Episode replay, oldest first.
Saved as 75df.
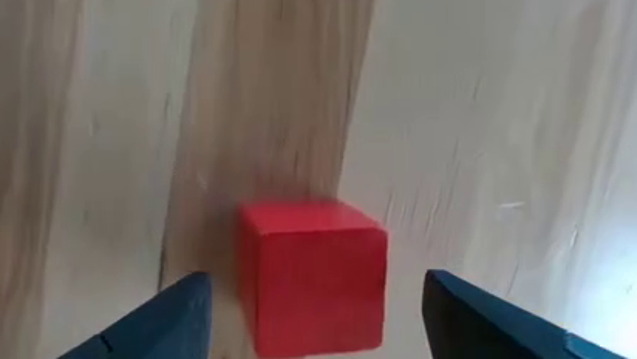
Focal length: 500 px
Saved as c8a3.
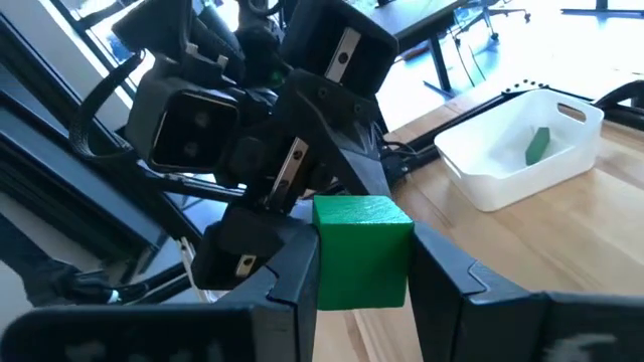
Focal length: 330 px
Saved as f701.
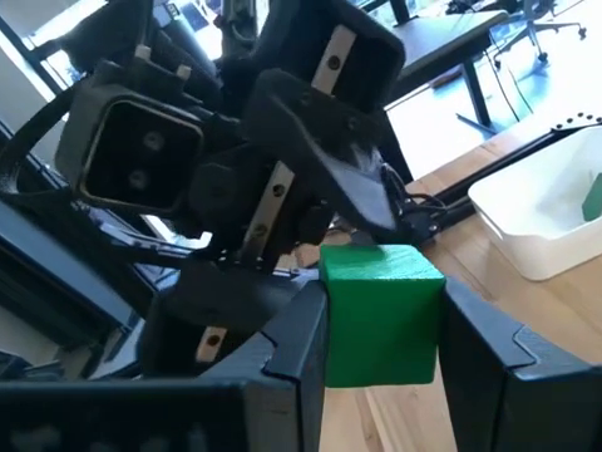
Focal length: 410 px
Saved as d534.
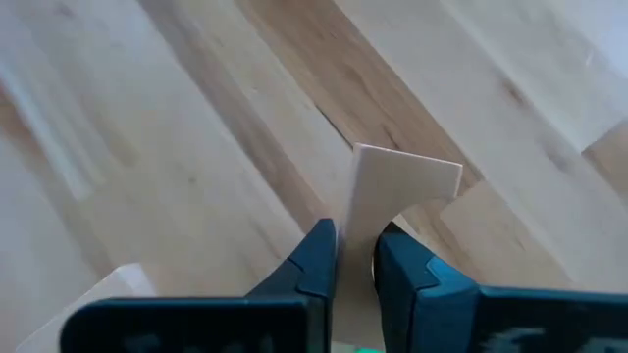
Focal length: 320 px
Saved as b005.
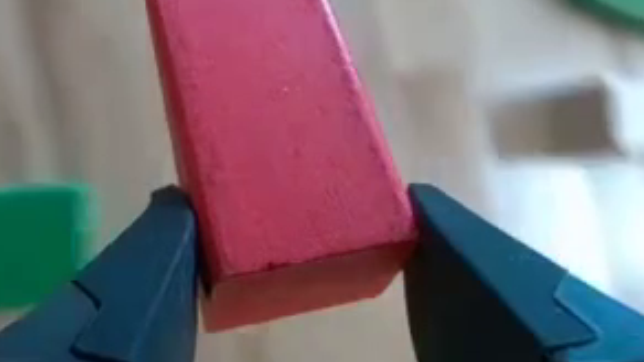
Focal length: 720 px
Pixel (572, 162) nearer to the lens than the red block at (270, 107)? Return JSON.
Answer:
{"answer": false}
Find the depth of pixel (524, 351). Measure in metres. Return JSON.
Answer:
{"answer_m": 0.070}
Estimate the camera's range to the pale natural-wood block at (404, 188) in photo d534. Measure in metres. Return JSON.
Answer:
{"answer_m": 0.089}
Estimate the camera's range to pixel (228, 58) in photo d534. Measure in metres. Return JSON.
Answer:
{"answer_m": 0.175}
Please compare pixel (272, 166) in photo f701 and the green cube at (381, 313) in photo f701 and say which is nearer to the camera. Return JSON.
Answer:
{"answer": "green cube at (381, 313) in photo f701"}
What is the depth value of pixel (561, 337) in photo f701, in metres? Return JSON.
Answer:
{"answer_m": 0.389}
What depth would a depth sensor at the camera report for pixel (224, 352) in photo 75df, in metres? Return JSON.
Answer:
{"answer_m": 0.136}
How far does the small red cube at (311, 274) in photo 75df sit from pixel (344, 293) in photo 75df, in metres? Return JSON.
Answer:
{"answer_m": 0.009}
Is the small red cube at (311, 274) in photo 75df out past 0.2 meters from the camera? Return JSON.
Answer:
{"answer": false}
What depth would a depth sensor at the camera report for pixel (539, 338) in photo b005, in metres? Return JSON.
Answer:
{"answer_m": 0.068}
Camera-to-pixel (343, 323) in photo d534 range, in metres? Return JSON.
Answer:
{"answer_m": 0.095}
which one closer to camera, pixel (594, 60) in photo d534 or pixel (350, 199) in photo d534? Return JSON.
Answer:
{"answer": "pixel (350, 199) in photo d534"}
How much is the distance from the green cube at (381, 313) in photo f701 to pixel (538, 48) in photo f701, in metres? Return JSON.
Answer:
{"answer_m": 3.681}
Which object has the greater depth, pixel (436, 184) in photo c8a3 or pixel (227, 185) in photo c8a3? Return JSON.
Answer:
{"answer": "pixel (436, 184) in photo c8a3"}
